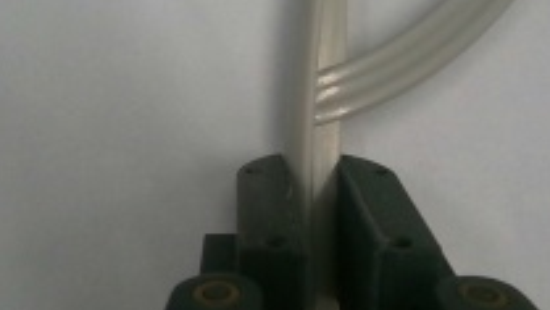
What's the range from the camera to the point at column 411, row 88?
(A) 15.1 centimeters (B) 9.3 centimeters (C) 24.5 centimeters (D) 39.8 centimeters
B
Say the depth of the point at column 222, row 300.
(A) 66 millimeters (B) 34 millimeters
A
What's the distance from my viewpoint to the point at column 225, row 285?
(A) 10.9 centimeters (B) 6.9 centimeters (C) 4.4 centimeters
B
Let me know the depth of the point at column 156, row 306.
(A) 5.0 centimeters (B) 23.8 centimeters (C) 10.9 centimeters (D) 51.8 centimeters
C
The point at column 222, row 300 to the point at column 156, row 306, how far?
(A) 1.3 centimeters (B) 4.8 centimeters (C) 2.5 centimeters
B
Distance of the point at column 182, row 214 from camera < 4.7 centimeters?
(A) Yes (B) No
B
